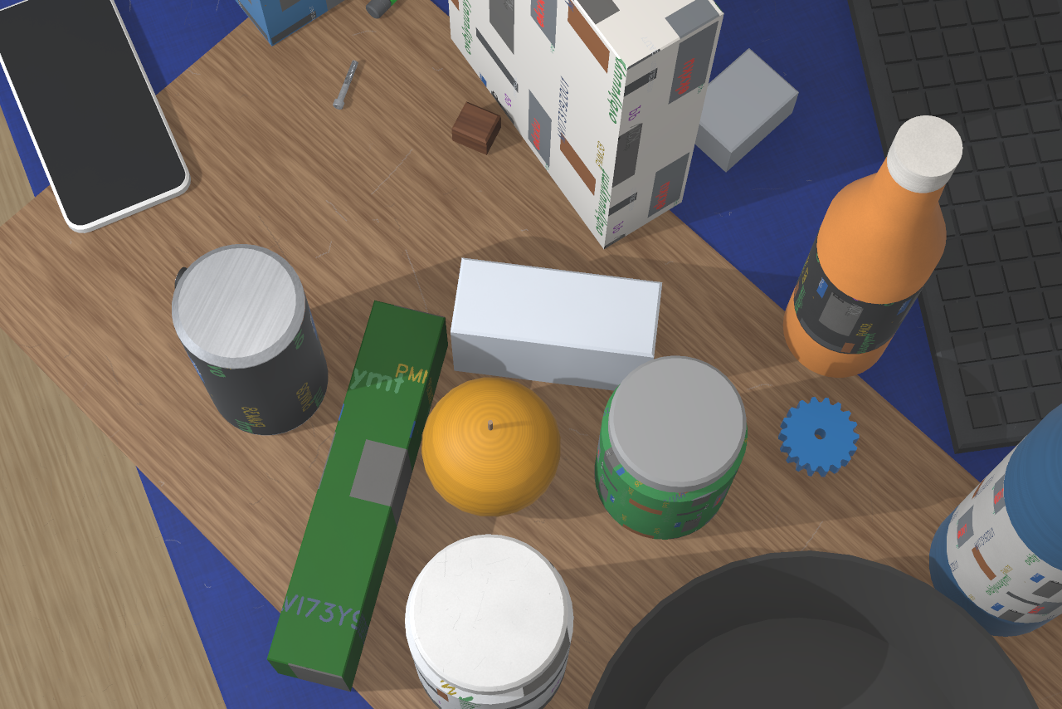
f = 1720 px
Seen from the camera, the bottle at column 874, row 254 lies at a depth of 82.1cm.
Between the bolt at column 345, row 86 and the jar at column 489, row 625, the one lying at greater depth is the bolt.
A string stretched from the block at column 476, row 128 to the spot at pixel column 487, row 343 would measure 15.0cm.
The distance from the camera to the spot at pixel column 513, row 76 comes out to 96.2cm.
